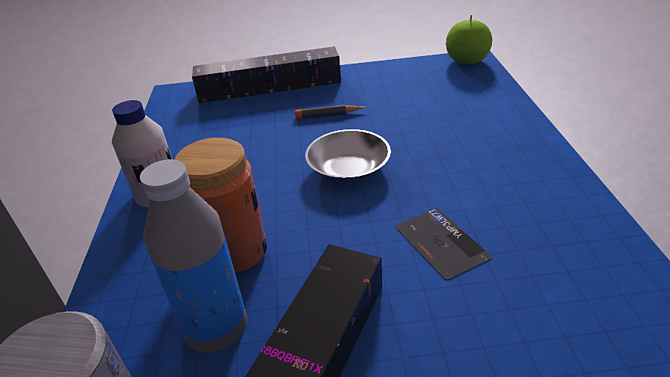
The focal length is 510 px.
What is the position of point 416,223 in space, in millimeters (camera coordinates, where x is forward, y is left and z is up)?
(526, -84, -36)

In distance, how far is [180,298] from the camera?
38.2 centimetres

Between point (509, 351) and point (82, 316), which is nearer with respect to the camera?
point (82, 316)

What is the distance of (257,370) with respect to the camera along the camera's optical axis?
0.361 m

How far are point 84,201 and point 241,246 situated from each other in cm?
145.9

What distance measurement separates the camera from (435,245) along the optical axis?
49.9 cm

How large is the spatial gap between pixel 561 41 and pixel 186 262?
251.3 centimetres

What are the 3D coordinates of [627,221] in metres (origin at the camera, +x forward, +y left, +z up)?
(0.507, -0.289, -0.032)

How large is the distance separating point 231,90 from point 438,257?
435 mm

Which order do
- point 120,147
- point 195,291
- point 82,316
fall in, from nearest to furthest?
point 82,316, point 195,291, point 120,147

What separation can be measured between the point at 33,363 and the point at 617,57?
2.534 metres

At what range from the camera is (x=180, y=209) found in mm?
347

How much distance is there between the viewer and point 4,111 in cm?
229.6

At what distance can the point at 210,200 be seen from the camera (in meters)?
0.427

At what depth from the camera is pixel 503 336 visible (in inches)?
16.30

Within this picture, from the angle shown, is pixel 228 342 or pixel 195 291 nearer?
pixel 195 291

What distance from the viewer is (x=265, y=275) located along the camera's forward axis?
0.485 m

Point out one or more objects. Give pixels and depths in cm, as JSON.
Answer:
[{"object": "jar", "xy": [228, 195], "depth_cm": 43.1}, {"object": "marker", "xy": [325, 111], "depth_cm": 70.5}, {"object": "bottle", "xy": [191, 259], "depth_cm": 35.9}]
